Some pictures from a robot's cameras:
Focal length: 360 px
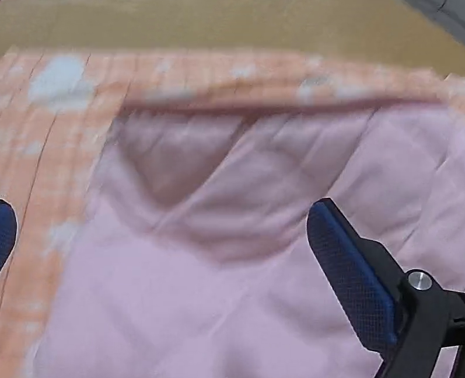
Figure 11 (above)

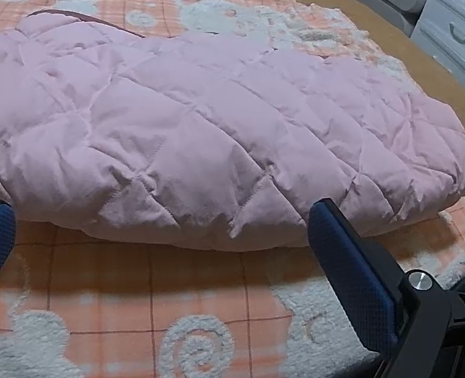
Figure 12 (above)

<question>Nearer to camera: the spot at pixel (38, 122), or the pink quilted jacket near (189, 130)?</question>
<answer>spot at pixel (38, 122)</answer>
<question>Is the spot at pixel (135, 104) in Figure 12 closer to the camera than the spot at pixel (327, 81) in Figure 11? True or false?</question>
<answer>True</answer>
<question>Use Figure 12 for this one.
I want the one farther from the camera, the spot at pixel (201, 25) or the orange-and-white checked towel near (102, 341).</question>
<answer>spot at pixel (201, 25)</answer>
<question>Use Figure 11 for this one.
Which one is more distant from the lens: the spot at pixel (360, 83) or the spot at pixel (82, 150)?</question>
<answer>spot at pixel (360, 83)</answer>
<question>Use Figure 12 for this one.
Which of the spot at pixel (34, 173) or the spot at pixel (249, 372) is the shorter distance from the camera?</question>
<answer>spot at pixel (34, 173)</answer>
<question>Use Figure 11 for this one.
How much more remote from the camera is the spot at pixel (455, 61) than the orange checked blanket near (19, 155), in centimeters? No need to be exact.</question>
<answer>43</answer>
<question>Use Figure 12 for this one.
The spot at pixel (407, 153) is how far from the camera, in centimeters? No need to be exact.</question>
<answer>37</answer>
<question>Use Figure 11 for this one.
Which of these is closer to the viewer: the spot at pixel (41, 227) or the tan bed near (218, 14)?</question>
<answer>spot at pixel (41, 227)</answer>
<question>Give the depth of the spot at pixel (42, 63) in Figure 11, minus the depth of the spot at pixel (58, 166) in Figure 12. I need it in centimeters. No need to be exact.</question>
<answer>28</answer>
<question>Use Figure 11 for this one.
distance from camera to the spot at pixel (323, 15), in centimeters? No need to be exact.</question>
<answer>83</answer>
